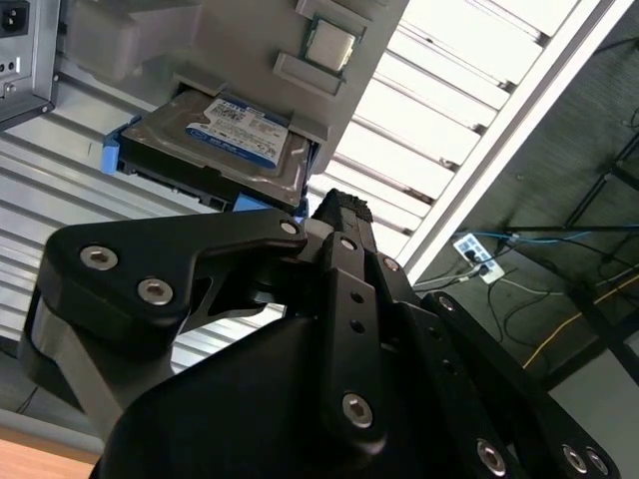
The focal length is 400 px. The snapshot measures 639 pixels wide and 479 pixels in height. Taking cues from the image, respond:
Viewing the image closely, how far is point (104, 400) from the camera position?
2.53 inches

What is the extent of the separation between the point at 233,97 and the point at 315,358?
0.294 m

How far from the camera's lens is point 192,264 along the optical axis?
82 mm

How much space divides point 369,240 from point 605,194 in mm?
1426

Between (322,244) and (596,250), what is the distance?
1556mm

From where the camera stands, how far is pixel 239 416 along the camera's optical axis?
0.200 feet

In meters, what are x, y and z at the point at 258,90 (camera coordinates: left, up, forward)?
(0.050, 0.123, 0.331)

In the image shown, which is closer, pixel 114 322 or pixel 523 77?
pixel 114 322

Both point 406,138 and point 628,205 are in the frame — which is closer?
point 406,138

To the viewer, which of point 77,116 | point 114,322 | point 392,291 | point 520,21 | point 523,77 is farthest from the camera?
point 77,116

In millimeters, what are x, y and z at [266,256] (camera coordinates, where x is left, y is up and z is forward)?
(14, -5, 106)

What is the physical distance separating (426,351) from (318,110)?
0.287 m

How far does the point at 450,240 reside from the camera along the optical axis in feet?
4.546

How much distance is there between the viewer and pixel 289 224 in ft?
0.381

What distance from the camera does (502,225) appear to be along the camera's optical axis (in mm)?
1341

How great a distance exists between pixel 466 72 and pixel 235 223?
0.978ft

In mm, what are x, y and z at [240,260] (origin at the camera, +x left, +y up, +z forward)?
(20, -6, 100)

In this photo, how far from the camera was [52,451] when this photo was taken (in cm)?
144.5

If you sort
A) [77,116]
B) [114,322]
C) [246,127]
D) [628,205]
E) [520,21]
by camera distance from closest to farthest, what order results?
[114,322]
[246,127]
[520,21]
[77,116]
[628,205]

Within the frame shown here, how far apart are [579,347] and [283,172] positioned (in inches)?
72.39

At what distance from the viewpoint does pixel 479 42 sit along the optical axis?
1.028 ft

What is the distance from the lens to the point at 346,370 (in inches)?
2.76

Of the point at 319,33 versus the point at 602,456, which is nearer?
the point at 602,456
